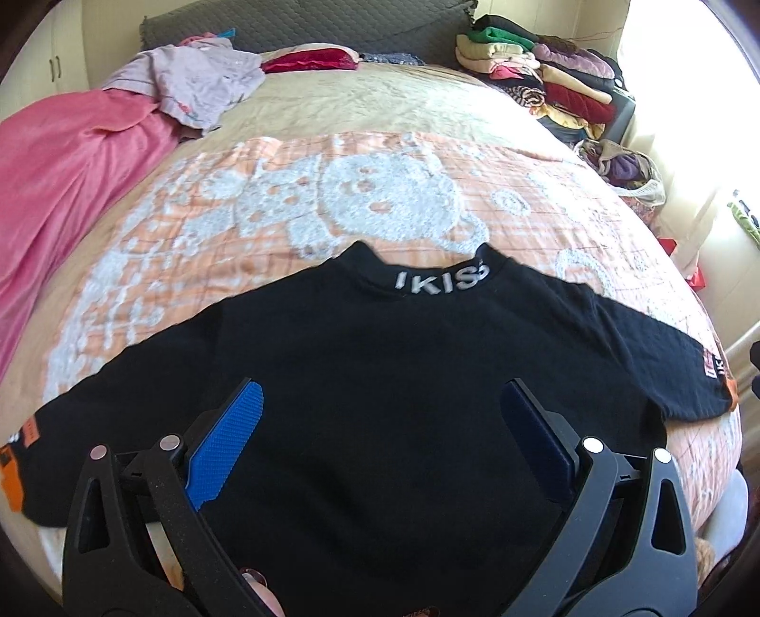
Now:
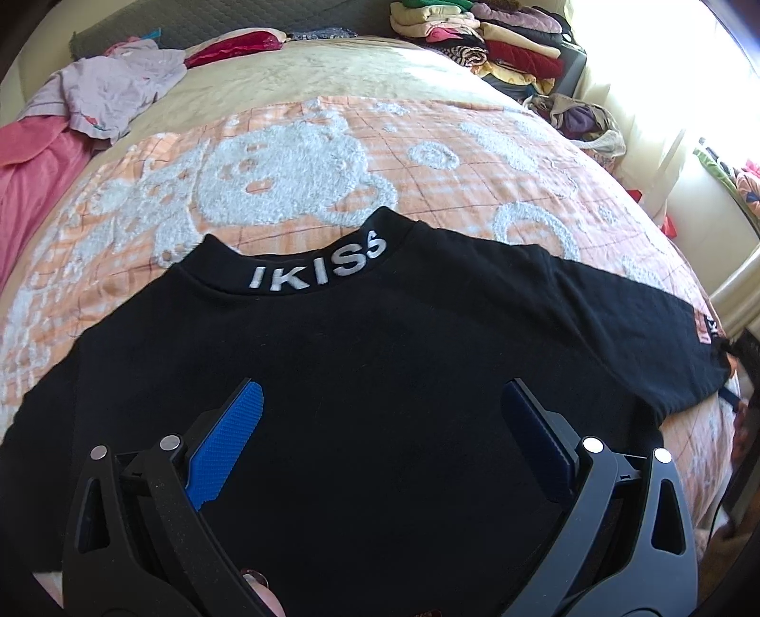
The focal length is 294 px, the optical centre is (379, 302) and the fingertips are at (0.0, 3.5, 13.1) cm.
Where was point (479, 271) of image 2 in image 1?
[549, 297]
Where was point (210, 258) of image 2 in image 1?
[364, 259]
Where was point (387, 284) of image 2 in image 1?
[491, 297]
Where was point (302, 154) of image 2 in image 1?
[411, 185]
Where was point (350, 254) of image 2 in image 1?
[468, 274]
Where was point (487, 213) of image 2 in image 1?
[551, 256]
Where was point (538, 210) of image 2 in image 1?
[587, 256]
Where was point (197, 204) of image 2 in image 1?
[326, 211]
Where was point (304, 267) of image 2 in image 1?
[435, 278]
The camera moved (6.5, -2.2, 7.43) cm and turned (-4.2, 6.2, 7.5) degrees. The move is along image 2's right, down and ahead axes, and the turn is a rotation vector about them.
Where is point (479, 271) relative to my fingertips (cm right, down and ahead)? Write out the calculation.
In image 1: (549, 297)
Lens distortion: too large to triangulate
Estimated depth: about 19.4 cm
Right of the camera: about 6.9 cm
Down from the camera: about -2.1 cm
Offset = (right, down, depth) - fingertips = (6.9, -2.1, 19.4) - (0.0, 3.5, 13.1) = (6.9, -5.6, 6.3) cm
Would the fingertips close on that exact spot? no
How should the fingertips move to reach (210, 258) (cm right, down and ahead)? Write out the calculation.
In image 1: (364, 259)
Lens distortion: too large to triangulate
Estimated depth: about 16.7 cm
Right of the camera: about -11.0 cm
Down from the camera: about -2.9 cm
Offset = (right, down, depth) - fingertips = (-11.0, -2.9, 16.7) - (0.0, 3.5, 13.1) = (-11.0, -6.4, 3.6) cm
Would the fingertips close on that exact spot? no
